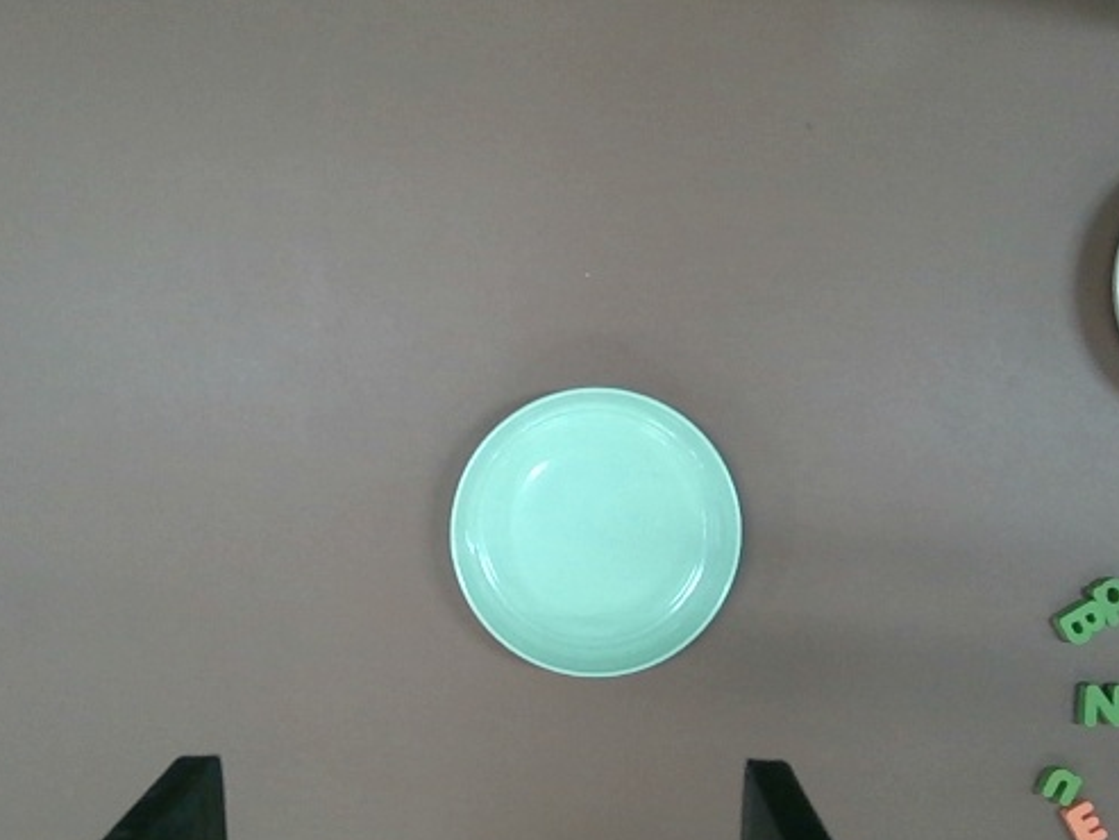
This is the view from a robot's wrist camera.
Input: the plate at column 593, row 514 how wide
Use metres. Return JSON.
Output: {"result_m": 0.200}
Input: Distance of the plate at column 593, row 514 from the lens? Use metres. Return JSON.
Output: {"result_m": 0.626}
